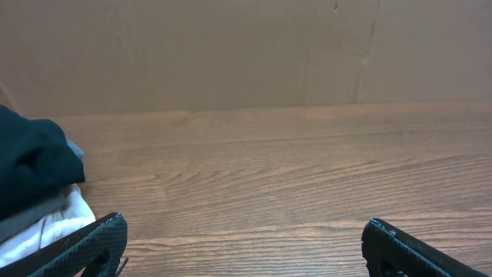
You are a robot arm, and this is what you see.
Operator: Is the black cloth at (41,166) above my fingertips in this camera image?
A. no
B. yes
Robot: B. yes
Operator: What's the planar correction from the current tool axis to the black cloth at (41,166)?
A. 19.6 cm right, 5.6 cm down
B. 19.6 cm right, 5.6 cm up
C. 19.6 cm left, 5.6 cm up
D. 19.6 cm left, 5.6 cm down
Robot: D. 19.6 cm left, 5.6 cm down
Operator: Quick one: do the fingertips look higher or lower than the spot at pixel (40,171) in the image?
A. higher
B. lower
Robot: B. lower
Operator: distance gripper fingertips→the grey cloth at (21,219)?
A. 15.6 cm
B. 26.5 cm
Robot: B. 26.5 cm
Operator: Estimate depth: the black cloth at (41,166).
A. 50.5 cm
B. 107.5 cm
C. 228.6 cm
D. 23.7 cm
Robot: D. 23.7 cm
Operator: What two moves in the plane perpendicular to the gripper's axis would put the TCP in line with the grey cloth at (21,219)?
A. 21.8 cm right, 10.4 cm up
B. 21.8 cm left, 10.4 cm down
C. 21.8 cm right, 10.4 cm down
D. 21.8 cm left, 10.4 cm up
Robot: B. 21.8 cm left, 10.4 cm down
